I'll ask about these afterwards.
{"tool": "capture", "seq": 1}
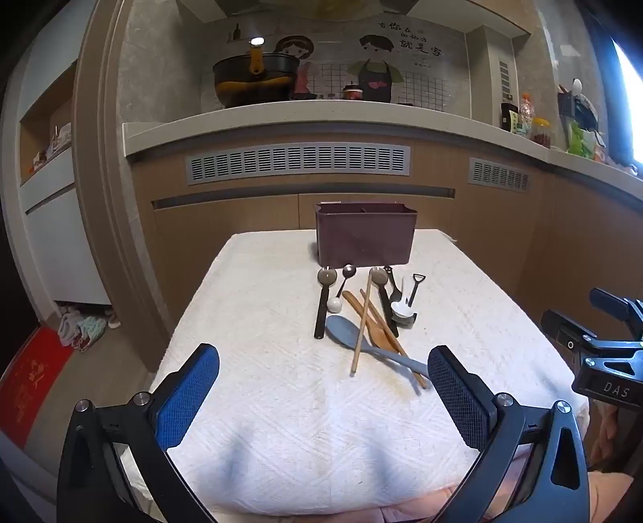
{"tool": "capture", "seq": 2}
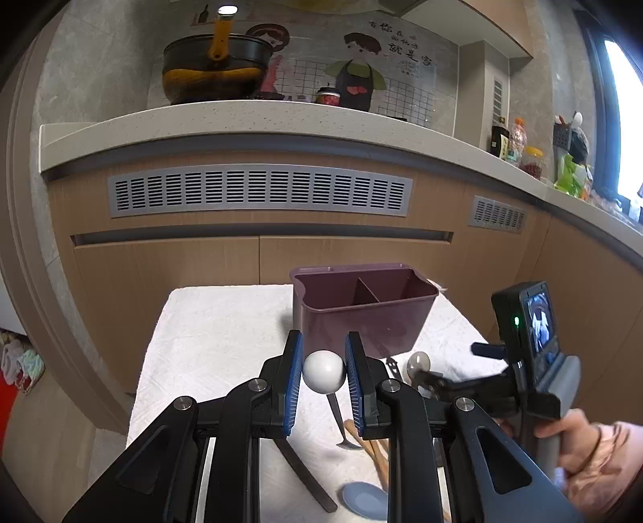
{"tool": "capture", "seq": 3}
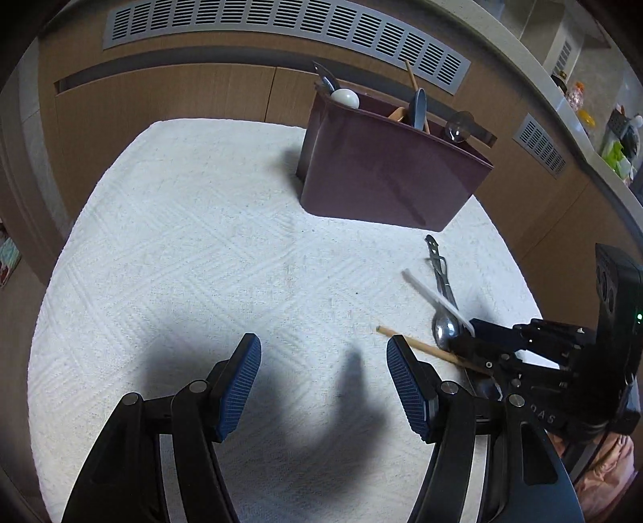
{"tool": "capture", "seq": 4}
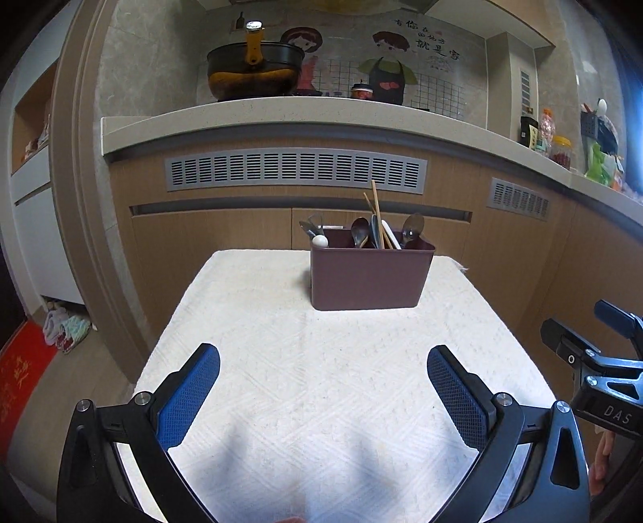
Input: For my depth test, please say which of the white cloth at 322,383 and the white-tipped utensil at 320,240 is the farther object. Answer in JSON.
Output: {"answer": "white-tipped utensil"}
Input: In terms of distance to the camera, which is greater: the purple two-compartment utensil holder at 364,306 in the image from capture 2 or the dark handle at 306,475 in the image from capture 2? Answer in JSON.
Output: {"answer": "purple two-compartment utensil holder"}
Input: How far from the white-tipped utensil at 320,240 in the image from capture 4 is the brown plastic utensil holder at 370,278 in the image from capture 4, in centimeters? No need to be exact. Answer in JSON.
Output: {"answer_cm": 9}
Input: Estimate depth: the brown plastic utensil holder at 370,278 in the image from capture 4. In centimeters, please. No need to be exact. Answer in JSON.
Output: {"answer_cm": 35}
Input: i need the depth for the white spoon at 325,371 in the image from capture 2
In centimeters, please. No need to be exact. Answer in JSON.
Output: {"answer_cm": 10}
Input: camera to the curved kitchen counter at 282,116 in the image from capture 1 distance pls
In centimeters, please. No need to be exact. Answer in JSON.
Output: {"answer_cm": 49}
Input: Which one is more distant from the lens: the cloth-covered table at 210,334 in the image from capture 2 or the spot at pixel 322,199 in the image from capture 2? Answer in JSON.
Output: {"answer": "spot at pixel 322,199 in the image from capture 2"}
